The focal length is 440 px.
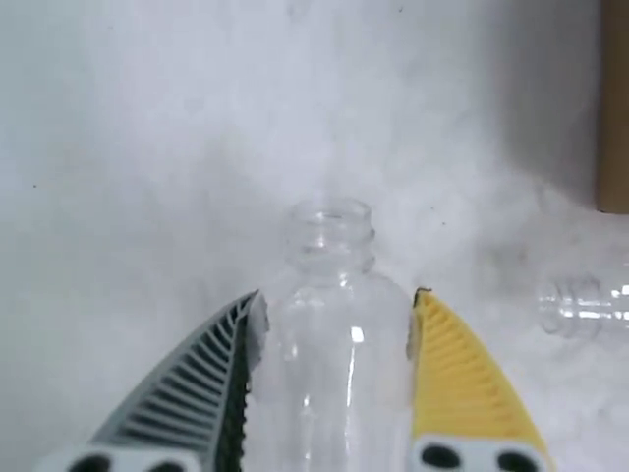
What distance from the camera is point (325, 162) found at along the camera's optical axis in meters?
0.16

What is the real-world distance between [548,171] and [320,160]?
8.0 cm

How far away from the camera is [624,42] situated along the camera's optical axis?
136 millimetres

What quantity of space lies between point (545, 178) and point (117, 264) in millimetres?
159

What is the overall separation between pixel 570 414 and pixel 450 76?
126 millimetres

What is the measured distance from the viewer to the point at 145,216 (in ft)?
0.55

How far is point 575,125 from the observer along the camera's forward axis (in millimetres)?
156

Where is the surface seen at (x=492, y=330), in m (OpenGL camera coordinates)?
(0.063, -0.033, -0.158)

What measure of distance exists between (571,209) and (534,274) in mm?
26

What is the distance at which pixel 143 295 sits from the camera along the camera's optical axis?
0.17 m

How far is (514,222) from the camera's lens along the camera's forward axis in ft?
0.52

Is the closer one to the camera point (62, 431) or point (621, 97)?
point (621, 97)

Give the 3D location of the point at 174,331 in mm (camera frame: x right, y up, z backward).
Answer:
(-52, -36, -166)

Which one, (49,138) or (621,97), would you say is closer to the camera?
(621,97)

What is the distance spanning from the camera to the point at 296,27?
0.16 m

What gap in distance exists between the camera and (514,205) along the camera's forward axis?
0.516 feet

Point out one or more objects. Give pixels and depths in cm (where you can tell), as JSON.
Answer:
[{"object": "clear bottle", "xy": [334, 374]}, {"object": "counter", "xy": [148, 147], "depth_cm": 16.8}]
